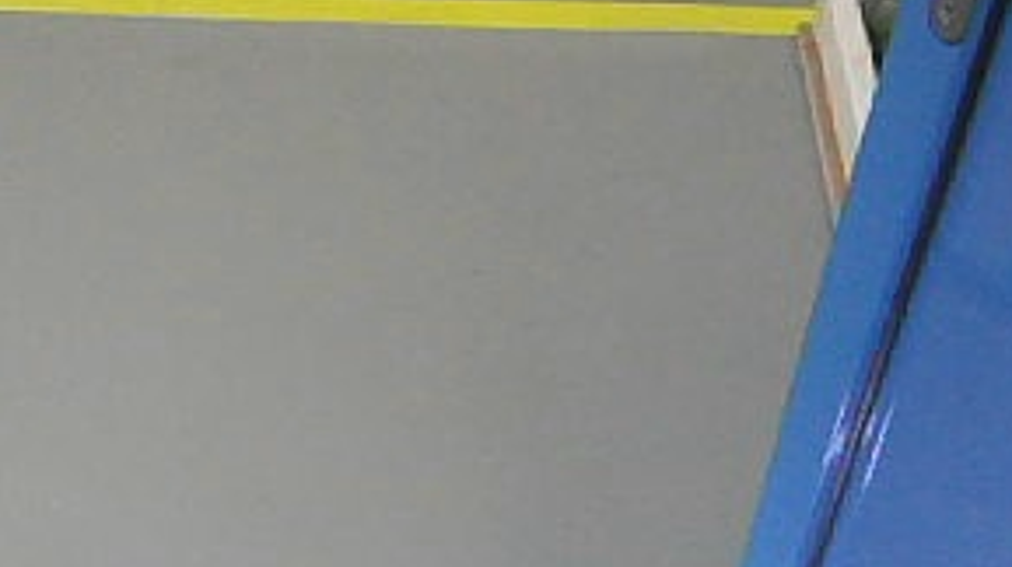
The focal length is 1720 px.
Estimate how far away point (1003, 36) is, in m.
0.619
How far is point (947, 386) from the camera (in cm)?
76.8
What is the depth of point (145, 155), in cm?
193.1
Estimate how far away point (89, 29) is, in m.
2.056
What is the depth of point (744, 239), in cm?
181.0
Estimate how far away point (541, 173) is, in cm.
190.6
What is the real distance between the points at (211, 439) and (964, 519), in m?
0.903
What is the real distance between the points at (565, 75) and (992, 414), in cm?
128.9
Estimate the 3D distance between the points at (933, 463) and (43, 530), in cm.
97.8
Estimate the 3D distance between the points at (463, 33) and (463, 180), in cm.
26.4
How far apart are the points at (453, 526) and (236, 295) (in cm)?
37.2
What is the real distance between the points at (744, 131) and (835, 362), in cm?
123.8
